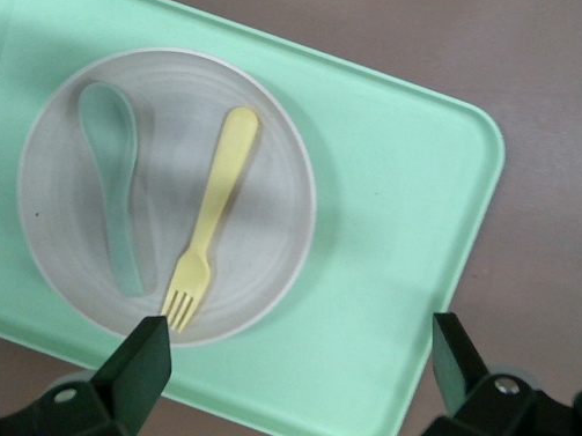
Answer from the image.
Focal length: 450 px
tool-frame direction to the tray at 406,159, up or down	up
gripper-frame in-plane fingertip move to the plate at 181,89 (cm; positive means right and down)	-8.8, -9.1
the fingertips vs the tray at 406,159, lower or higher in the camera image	lower
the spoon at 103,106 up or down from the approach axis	up
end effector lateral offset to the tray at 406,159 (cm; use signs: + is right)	+6.3
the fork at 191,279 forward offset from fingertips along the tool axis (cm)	14.2
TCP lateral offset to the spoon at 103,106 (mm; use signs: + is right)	-136
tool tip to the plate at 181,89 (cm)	19.5
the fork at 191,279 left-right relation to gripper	left
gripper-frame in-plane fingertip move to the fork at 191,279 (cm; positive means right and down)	-8.5, +3.9
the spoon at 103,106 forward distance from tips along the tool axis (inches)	5.4
